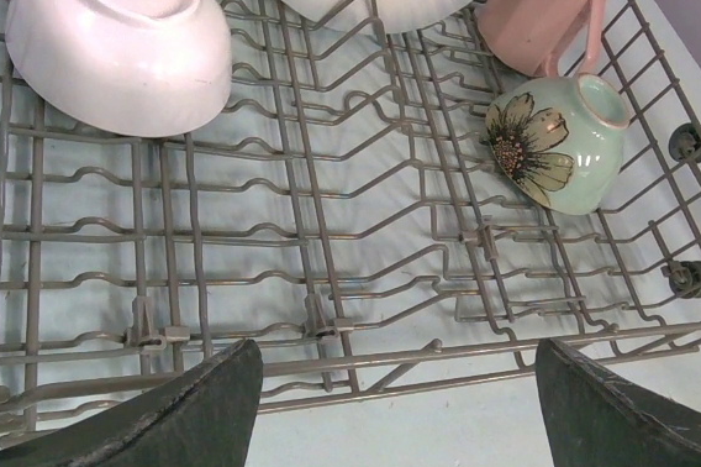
Q: Which of the dish rack near column 316, row 227 or the pink cup near column 531, row 20 is nearest the gripper's fingertips?
A: The dish rack
Q: how far do the fingers have to go forward to get to the white bowl near column 120, row 52
No need to be exact. Don't use digits.
A: Sixteen centimetres
Q: How far left or right of the fingertips is the white bowl near column 120, row 52? No need to be exact. Don't use digits.
A: Left: thirteen centimetres
